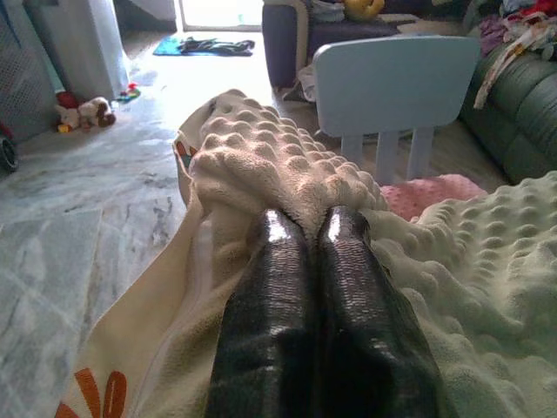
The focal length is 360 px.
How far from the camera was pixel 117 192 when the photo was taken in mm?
1286

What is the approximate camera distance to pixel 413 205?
728 millimetres

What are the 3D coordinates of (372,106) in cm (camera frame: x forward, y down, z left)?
(72.4, -21.0, -18.1)

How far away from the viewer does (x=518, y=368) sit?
0.094 m

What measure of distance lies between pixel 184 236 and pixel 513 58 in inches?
60.87

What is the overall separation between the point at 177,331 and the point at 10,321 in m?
1.090

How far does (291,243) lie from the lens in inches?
2.91

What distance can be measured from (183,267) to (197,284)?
17mm

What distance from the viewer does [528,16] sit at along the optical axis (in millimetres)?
1304

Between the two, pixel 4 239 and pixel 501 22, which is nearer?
pixel 4 239

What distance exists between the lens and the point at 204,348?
0.083 m

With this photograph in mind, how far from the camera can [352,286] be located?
6.3 cm

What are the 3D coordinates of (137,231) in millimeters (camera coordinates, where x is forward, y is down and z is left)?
(1148, 69, 469)

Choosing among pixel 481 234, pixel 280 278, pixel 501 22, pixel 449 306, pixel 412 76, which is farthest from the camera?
pixel 501 22

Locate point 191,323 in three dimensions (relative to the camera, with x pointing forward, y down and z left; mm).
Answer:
(88, 28, 23)

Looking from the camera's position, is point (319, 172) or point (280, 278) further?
point (319, 172)

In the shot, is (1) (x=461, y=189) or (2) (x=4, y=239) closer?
(1) (x=461, y=189)

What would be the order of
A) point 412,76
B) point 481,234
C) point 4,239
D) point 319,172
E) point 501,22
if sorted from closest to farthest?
1. point 319,172
2. point 481,234
3. point 412,76
4. point 4,239
5. point 501,22

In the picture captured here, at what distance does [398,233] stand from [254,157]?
0.184 feet

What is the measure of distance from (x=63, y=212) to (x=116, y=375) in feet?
4.259

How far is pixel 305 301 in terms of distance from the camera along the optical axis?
61mm

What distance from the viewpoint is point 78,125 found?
1612 millimetres

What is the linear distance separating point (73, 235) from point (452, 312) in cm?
125.0
